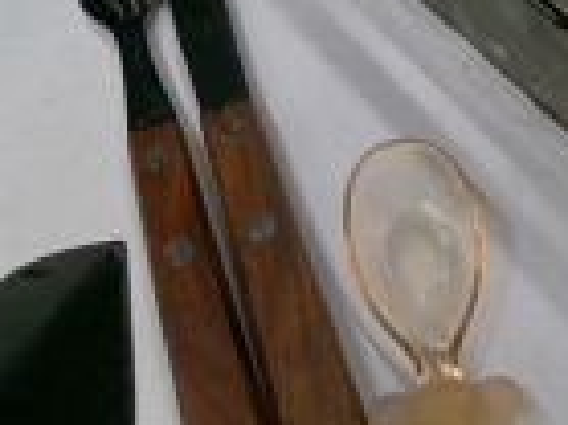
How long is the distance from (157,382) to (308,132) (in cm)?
6.7

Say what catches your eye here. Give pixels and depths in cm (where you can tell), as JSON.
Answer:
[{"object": "clear amber plastic spoon", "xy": [447, 414]}, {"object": "wood-handled knife", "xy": [259, 239], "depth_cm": 18.1}, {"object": "wood-handled fork", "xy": [157, 202], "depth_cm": 19.3}]

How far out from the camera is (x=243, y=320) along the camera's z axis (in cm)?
17.5

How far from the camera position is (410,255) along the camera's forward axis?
7.20 inches

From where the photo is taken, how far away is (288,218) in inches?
7.22

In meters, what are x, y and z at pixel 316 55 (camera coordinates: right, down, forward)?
(0.009, -0.039, 0.220)

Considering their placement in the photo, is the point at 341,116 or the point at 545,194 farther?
the point at 341,116

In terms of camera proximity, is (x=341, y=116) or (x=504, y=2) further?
(x=341, y=116)

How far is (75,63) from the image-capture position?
236 millimetres

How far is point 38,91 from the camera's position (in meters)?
0.232

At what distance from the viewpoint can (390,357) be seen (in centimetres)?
17.2

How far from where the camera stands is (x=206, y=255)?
0.182m

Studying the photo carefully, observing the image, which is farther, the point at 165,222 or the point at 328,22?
the point at 328,22

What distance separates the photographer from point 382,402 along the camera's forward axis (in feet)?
0.520

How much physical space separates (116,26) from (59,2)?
24 millimetres

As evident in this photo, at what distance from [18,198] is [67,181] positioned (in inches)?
0.46

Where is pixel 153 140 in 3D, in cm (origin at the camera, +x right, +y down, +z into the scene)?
(-2.9, -1.6, 20.3)
